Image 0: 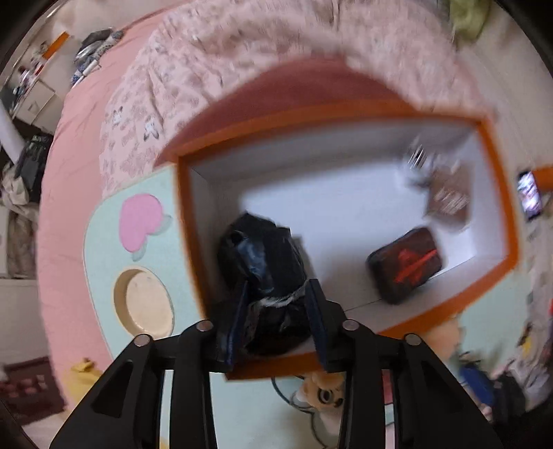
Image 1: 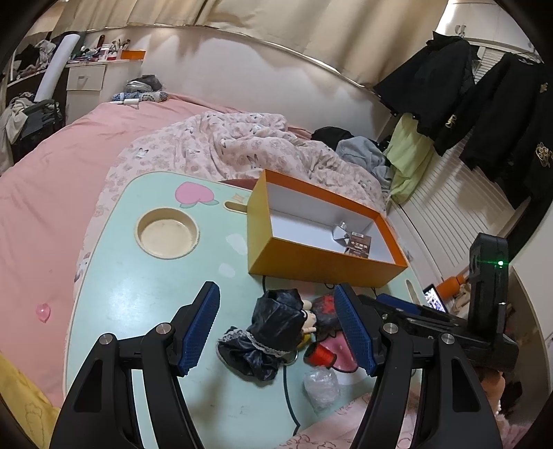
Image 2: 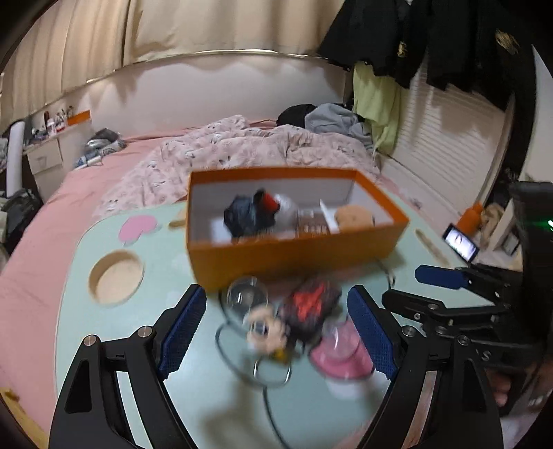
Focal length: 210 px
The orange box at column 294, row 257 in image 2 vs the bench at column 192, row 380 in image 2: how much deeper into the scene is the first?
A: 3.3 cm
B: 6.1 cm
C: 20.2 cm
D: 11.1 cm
B
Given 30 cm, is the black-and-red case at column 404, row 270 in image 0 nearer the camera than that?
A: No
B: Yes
B
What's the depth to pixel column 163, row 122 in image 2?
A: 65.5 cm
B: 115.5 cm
B
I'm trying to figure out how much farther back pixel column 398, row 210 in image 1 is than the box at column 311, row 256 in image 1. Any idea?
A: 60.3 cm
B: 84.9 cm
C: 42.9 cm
B
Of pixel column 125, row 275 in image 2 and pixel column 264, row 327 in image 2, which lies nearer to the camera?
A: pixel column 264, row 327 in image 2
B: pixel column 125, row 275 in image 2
A
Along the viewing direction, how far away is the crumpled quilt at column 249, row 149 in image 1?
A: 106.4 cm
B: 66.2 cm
B
